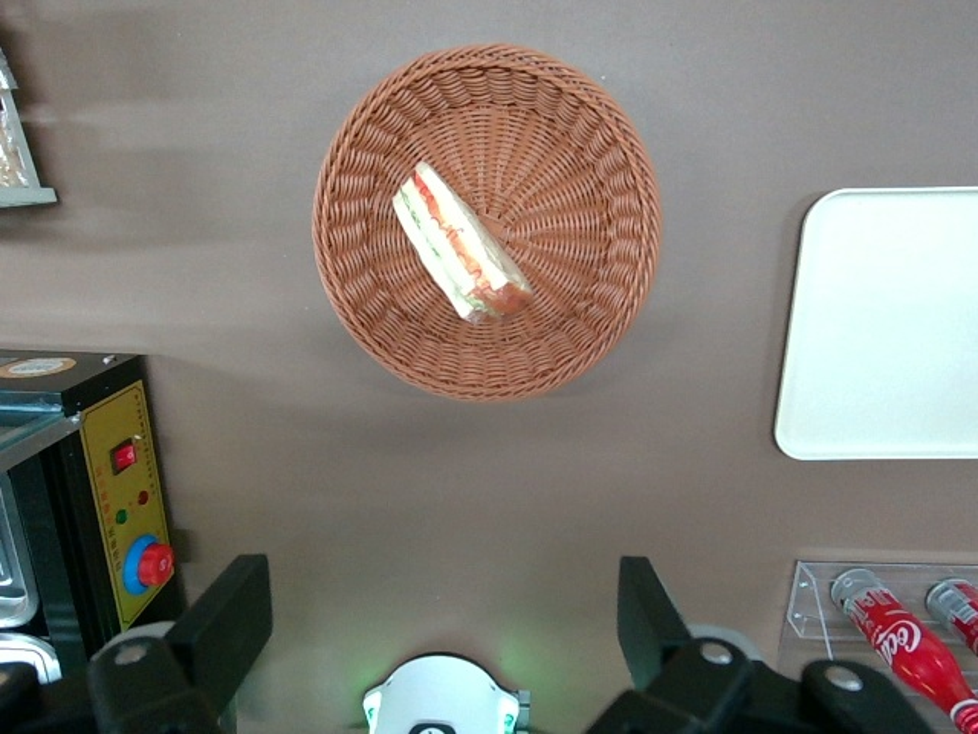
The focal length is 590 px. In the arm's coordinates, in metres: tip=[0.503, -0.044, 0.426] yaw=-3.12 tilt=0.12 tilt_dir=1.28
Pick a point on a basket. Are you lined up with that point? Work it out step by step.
Basket: at (521, 133)
Spot straight below the gripper: (494, 305)
Error right in the picture ≈ 0.025 m
Error up in the picture ≈ 0.152 m
Picture right, in the arm's axes = (cos(yaw), sin(yaw)) = (cos(-3.12), sin(-3.12)) = (-1.000, -0.022)
Picture up, in the arm's axes = (-sin(yaw), cos(yaw)) = (0.022, -1.000)
Move = error right × picture right + error up × picture up = 0.025 × (-1.000, -0.022) + 0.152 × (0.022, -1.000) = (-0.022, -0.153) m
Goal = tip + move = (0.503, -0.044) + (-0.022, -0.153) = (0.481, -0.197) m
Length of the move = √((-0.022)² + (-0.153)²) = 0.155 m
Lined up (within 0.02 m)? 0.155 ≥ 0.02, so no
